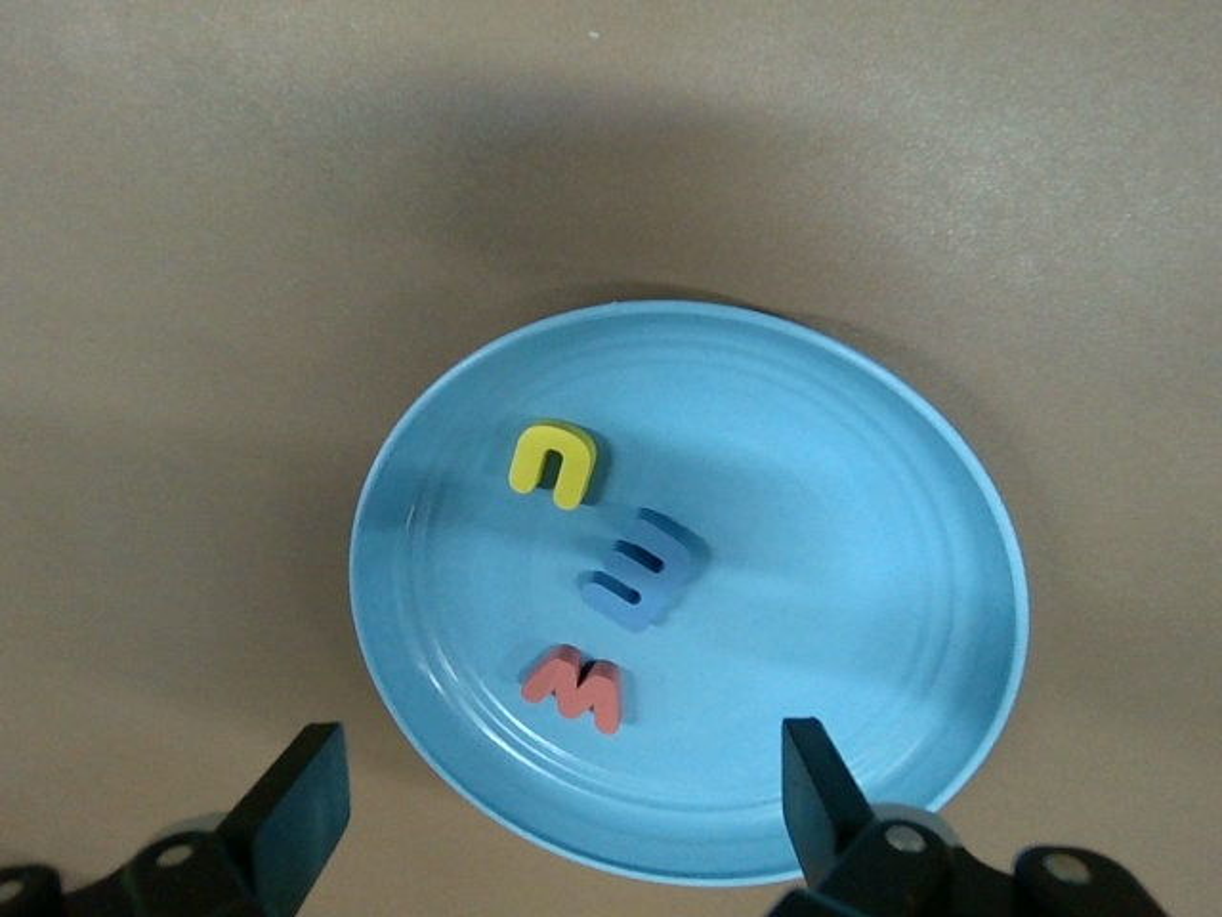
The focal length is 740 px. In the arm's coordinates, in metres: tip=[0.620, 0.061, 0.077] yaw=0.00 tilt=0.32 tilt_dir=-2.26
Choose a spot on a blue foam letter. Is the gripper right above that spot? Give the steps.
Blue foam letter: at (648, 570)
Spot straight below the gripper: (623, 578)
Offset right in the picture ≈ 0.007 m
Offset up in the picture ≈ 0.004 m
Picture right, in the arm's axes = (cos(yaw), sin(yaw)) = (cos(0.00), sin(0.00)) = (1.000, 0.000)
Picture up, in the arm's axes = (-sin(yaw), cos(yaw)) = (0.000, 1.000)
Move = offset right × picture right + offset up × picture up = 0.007 × (1.000, 0.000) + 0.004 × (0.000, 1.000) = (0.007, 0.004) m
New position = tip + move = (0.620, 0.061) + (0.007, 0.004) = (0.627, 0.065) m
Distance to move = √(0.007² + 0.004²) = 0.008 m
Lined up (within 0.02 m)? 0.008 < 0.02, so yes
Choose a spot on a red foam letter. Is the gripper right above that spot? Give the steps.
Red foam letter: at (575, 684)
Spot straight below the gripper: (623, 578)
Offset right in the picture ≈ -0.017 m
Offset up in the picture ≈ -0.043 m
Picture right, in the arm's axes = (cos(yaw), sin(yaw)) = (cos(0.00), sin(0.00)) = (1.000, 0.000)
Picture up, in the arm's axes = (-sin(yaw), cos(yaw)) = (0.000, 1.000)
Move = offset right × picture right + offset up × picture up = -0.017 × (1.000, 0.000) + (-0.043) × (0.000, 1.000) = (-0.017, -0.043) m
New position = tip + move = (0.620, 0.061) + (-0.017, -0.043) = (0.603, 0.018) m
Distance to move = √((-0.017)² + (-0.043)²) = 0.046 m
Lined up (within 0.02 m)? 0.046 ≥ 0.02, so no
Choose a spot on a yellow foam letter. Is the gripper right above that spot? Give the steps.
Yellow foam letter: at (556, 440)
Spot straight below the gripper: (623, 578)
Offset right in the picture ≈ -0.020 m
Offset up in the picture ≈ 0.043 m
Picture right, in the arm's axes = (cos(yaw), sin(yaw)) = (cos(0.00), sin(0.00)) = (1.000, 0.000)
Picture up, in the arm's axes = (-sin(yaw), cos(yaw)) = (0.000, 1.000)
Move = offset right × picture right + offset up × picture up = -0.020 × (1.000, 0.000) + 0.043 × (0.000, 1.000) = (-0.020, 0.043) m
New position = tip + move = (0.620, 0.061) + (-0.020, 0.043) = (0.600, 0.104) m
Distance to move = √((-0.020)² + 0.043²) = 0.047 m
Lined up (within 0.02 m)? 0.047 ≥ 0.02, so no
